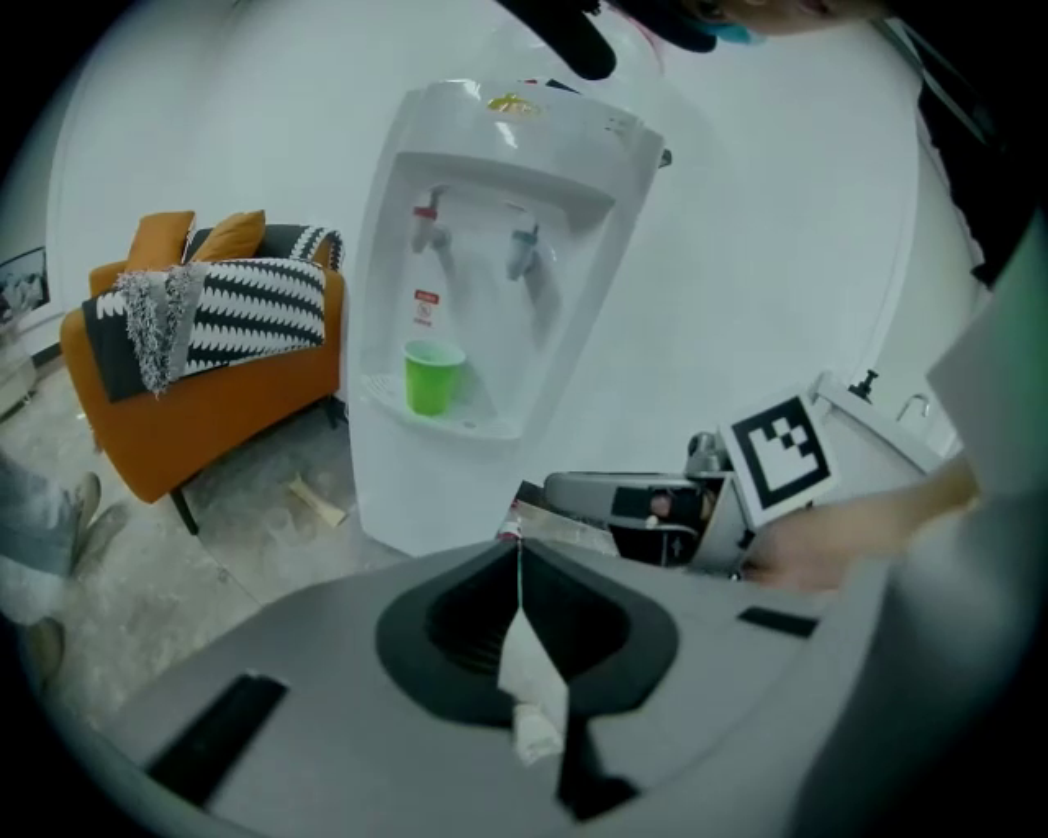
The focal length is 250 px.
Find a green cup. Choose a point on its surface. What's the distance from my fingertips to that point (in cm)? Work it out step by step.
Where the fingertips would meet: pixel (540, 533), depth ~ 11.0 cm
Green cup: pixel (434, 380), depth ~ 26.0 cm
Ahead = object depth - fingertip depth = 26.0 - 11.0 = 15.0 cm
Right of the fingertips ~ -10.5 cm
Down from the fingertips ~ -9.7 cm
Straight-line distance = sqrt(ahead**2 + right**2 + down**2) = sqrt(15.0**2 + (-10.5)**2 + (-9.7)**2) = 20.7 cm
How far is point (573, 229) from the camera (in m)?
0.22
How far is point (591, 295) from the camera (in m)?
0.23
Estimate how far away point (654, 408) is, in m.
0.59
